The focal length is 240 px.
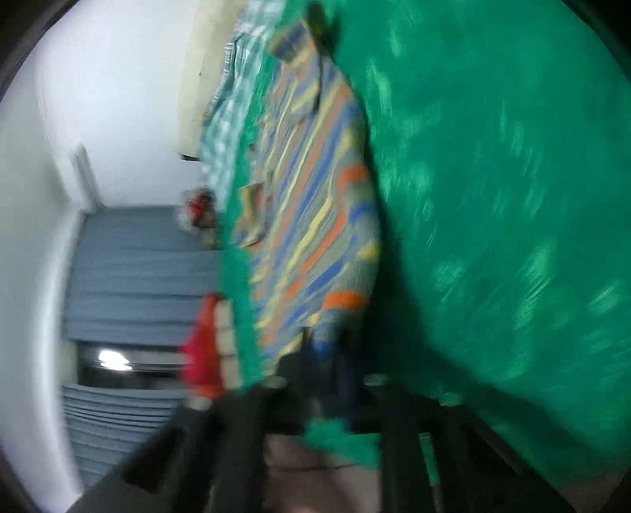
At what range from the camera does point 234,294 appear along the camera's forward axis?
2.668ft

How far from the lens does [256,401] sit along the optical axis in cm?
7.2

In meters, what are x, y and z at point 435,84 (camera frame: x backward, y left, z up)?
(-0.083, -0.058, 0.091)

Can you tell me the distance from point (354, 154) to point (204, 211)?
248.9 cm

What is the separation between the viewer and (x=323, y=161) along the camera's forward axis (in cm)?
17.8

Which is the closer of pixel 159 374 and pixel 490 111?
pixel 490 111

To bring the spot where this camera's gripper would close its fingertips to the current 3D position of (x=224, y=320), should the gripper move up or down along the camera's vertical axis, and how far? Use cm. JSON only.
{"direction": "down", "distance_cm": 16.2}

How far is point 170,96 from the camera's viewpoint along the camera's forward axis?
4.200ft

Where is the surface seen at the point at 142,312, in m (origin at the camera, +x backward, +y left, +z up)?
(-1.836, 1.618, -0.380)

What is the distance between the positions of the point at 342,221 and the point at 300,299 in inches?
3.92

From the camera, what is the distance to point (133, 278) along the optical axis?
1.902m

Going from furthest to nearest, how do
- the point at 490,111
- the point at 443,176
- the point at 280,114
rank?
1. the point at 280,114
2. the point at 443,176
3. the point at 490,111

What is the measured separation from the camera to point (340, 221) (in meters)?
0.154

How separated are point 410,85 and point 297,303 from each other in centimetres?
20.3

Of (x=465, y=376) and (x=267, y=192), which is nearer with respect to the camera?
(x=465, y=376)

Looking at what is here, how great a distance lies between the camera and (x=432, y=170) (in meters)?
0.097

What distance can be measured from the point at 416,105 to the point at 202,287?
236.3 centimetres

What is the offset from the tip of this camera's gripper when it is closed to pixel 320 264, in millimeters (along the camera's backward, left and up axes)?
(-58, -2, 42)

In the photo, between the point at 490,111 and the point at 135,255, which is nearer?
the point at 490,111

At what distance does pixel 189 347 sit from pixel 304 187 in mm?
958

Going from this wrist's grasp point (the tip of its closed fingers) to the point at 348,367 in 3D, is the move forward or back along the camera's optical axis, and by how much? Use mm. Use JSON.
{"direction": "back", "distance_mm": 36}

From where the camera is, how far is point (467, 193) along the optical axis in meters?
0.081

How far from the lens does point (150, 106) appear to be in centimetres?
127.7

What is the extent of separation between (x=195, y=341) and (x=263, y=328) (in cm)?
72.2

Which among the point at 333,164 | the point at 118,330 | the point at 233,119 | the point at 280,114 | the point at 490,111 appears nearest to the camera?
the point at 490,111

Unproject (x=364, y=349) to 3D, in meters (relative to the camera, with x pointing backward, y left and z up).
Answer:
(-0.148, -0.030, -0.049)

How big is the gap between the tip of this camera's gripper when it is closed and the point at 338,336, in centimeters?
1.9
